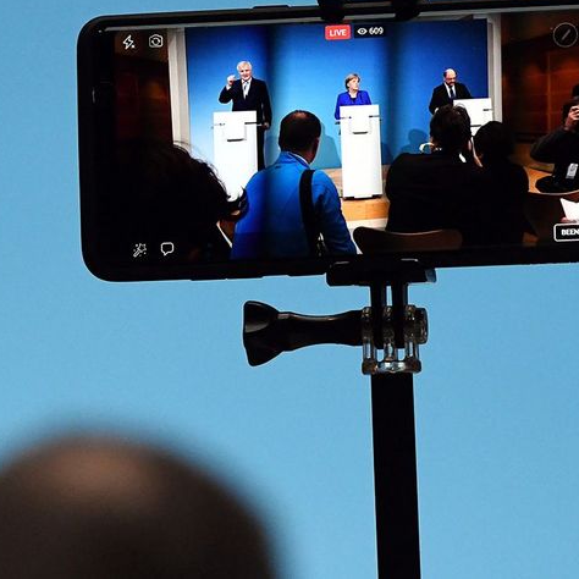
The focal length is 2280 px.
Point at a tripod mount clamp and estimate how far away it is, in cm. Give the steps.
Location: (351, 327)
Opposite edges: (243, 337), (426, 313)
Size in pixels = √((426 − 243)² + (337 − 313)²) = 185 px
Physical size ≈ 5.2 cm
Distance = focal length × physical size ÷ size in pixels = 2280 × 5.2 ÷ 185 = 64.1 cm
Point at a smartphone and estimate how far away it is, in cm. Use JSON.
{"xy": [360, 138], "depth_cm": 64.8}
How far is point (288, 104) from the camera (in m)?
0.653
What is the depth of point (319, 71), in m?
0.647
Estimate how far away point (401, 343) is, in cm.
63.4
